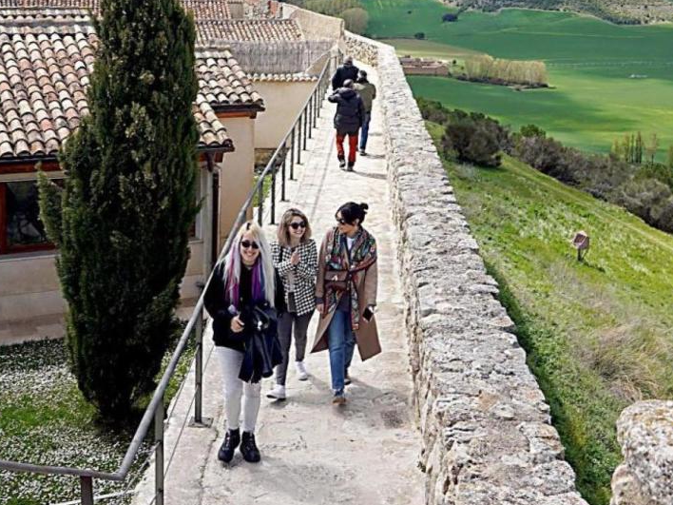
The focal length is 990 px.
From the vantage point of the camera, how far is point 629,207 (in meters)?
33.0

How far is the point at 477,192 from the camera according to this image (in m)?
21.9

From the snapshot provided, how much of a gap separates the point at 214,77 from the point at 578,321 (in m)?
9.37

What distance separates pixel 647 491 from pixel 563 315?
9.24 meters

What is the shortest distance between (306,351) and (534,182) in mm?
20181

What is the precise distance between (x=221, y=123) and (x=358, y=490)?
12303 millimetres

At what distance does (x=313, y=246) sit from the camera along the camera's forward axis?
775cm

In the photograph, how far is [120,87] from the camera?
10.9m

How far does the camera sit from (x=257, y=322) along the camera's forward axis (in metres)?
6.73

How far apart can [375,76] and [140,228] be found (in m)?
18.6

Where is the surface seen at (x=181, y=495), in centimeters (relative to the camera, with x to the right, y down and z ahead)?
(-105, 164, 667)

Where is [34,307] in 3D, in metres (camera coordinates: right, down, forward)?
(-4.65, 0.85, 15.19)

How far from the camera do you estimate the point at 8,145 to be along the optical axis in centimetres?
1427

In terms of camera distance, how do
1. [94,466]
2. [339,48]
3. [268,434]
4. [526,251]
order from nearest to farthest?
1. [268,434]
2. [94,466]
3. [526,251]
4. [339,48]

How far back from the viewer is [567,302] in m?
13.5

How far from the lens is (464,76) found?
76.3 meters

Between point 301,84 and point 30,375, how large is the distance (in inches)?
602

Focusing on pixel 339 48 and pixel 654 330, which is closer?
pixel 654 330

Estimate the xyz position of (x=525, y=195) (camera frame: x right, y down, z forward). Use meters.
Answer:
(4.81, -1.45, 25.13)

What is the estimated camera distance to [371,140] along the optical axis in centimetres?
2094

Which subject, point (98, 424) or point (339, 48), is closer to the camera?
point (98, 424)

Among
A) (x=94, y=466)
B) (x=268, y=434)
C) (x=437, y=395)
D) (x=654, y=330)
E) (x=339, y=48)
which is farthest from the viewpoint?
(x=339, y=48)
